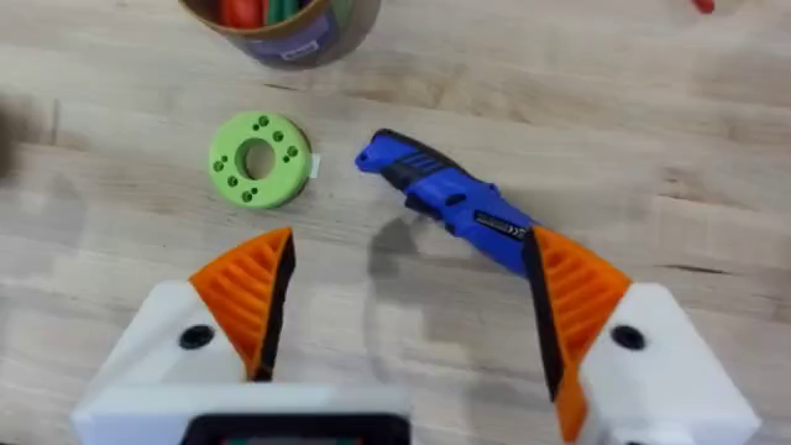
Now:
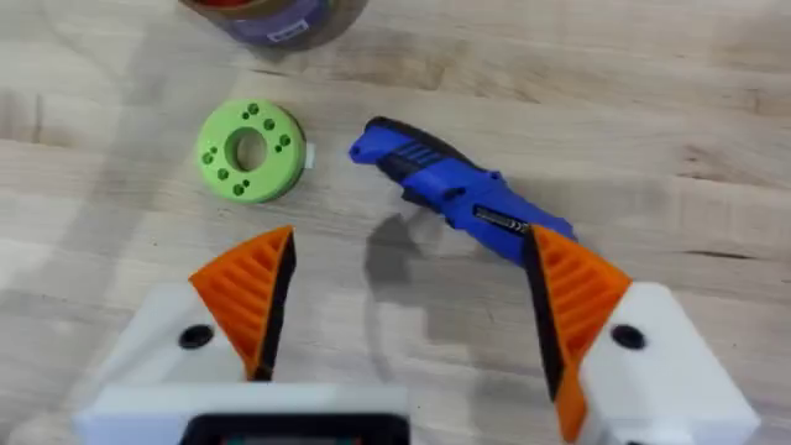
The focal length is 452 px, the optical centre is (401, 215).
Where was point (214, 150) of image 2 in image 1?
[225, 158]
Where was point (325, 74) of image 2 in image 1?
[333, 90]
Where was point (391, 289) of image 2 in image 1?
[390, 294]
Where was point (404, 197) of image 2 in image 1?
[406, 203]
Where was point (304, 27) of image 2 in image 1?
[315, 48]
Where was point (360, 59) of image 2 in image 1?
[366, 78]
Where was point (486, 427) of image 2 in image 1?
[476, 428]
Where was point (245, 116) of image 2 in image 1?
[255, 128]
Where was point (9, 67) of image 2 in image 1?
[29, 73]
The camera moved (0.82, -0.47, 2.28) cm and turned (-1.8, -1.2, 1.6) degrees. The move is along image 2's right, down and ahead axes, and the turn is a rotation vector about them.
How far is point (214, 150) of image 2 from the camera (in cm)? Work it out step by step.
Match in image 1: (225, 158)
Lens distortion: small
With the camera's turn undone = (225, 158) rotated by (1.8, 1.2, -1.6) degrees = (233, 149)
Shift in x = 233 - 214 = 19 px
Pixels from centre = 233 - 401 = -168 px
Depth = (focal length · move right - pixels from centre · move ahead) / shift = (452 · 0.82 - (-168) · 2.28) / 19 = (370.64 - (-383.04)) / 19 = 753.68 / 19 = 39.7 cm
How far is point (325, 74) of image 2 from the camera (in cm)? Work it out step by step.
Match in image 1: (333, 90)
Lens distortion: small
With the camera's turn undone = (333, 90) rotated by (1.8, 1.2, -1.6) degrees = (338, 77)
Shift in x = 338 - 325 = 13 px
Pixels from centre = 338 - 401 = -63 px
Depth = (focal length · move right - pixels from centre · move ahead) / shift = (452 · 0.82 - (-63) · 2.28) / 13 = (370.64 - (-143.64)) / 13 = 514.28 / 13 = 39.6 cm
